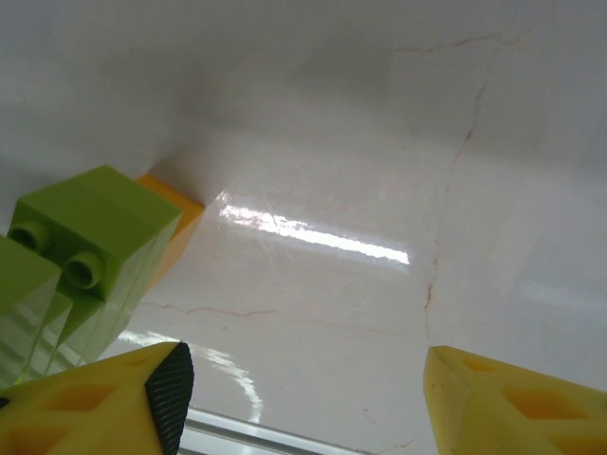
To centre the lime-green lego brick located at x=28, y=277 in a zoomed-in view, which direction should the view window pan, right or left? left
Which way should the lime-green lego brick located at x=28, y=277 slide to get farther from the centre of the photo, right or left? left
Would the square lime-green brick located at x=79, y=222 mostly fit inside a crop of the image's left half? yes
